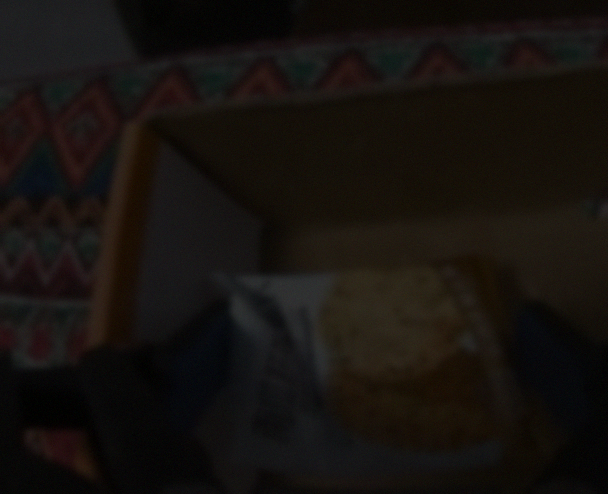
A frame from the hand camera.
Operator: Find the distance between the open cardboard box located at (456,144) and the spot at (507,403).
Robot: About 8 centimetres
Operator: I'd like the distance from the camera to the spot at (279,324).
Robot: About 15 centimetres
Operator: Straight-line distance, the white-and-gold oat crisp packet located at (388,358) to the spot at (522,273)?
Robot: About 8 centimetres
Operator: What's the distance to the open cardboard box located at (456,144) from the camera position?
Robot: About 18 centimetres
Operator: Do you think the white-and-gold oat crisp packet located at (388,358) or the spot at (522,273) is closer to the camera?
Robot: The white-and-gold oat crisp packet located at (388,358)
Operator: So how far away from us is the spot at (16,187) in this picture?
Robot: About 25 centimetres
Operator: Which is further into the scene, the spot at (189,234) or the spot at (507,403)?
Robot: The spot at (189,234)
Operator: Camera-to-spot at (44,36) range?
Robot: About 142 centimetres
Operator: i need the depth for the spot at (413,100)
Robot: About 16 centimetres
